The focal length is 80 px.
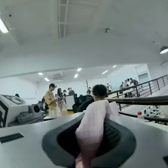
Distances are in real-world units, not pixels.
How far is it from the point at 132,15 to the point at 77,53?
8.012ft

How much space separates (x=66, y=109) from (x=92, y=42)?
2666mm

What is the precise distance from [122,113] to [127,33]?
11.111ft

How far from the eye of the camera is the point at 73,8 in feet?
5.016

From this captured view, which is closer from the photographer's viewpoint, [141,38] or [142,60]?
[141,38]

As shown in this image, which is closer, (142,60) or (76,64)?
(76,64)

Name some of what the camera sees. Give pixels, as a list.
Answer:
- pink fabric [89,142]

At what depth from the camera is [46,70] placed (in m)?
2.475

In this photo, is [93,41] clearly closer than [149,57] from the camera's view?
Yes

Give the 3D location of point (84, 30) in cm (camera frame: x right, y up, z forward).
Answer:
(-1.0, 202.5, 246.3)

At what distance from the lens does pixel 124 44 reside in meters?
3.019

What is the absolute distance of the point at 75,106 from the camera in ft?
4.633

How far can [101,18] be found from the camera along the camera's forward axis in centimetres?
192.0

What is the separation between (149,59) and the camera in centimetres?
333.3

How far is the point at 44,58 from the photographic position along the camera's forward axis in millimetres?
2428

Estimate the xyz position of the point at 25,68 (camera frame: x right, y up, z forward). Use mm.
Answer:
(-2017, 481, 2277)

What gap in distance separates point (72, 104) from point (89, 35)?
2.689 meters

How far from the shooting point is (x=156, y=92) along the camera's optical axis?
3.249 metres
